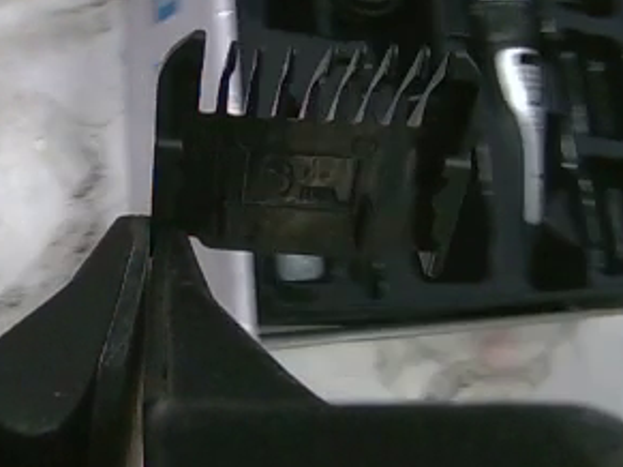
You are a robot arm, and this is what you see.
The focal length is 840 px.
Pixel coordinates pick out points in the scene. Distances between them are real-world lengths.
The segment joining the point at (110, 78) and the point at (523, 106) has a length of 0.18 m.
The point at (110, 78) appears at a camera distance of 0.29 m.
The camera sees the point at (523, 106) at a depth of 0.37 m.
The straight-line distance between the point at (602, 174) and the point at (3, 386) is 0.38 m.
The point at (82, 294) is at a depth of 0.11 m.
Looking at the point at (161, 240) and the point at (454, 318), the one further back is the point at (454, 318).
